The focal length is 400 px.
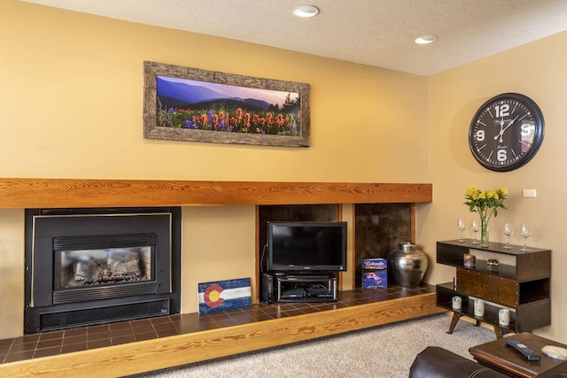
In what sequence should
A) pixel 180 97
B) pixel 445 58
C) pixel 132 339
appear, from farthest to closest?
pixel 445 58 > pixel 180 97 > pixel 132 339

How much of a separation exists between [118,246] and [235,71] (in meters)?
1.84

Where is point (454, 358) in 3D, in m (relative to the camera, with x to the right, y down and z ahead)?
(0.65, 0.65, 1.51)

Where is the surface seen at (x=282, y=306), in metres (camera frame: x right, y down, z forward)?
(-0.01, 1.08, 3.62)

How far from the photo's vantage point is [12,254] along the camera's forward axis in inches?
114

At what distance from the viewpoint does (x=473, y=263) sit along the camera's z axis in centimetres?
370

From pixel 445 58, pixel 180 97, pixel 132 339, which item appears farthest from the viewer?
pixel 445 58

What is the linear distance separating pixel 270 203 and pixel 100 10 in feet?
6.76

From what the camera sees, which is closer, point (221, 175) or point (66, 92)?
point (66, 92)

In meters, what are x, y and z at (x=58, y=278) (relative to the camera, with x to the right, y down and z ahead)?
(-1.74, 0.69, 3.07)

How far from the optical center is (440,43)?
363cm

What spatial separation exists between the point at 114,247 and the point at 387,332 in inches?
100

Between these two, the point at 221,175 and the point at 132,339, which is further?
the point at 221,175

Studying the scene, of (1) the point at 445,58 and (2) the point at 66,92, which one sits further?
(1) the point at 445,58

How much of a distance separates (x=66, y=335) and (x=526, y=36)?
14.6 ft

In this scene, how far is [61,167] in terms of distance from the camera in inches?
118

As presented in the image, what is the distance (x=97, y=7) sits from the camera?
9.70 feet

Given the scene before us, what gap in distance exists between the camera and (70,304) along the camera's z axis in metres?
3.09

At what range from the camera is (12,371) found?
2459 mm

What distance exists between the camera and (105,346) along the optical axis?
2.72 meters

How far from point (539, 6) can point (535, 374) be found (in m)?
2.53

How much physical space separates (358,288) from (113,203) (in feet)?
8.70

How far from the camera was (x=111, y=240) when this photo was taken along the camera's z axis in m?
3.23
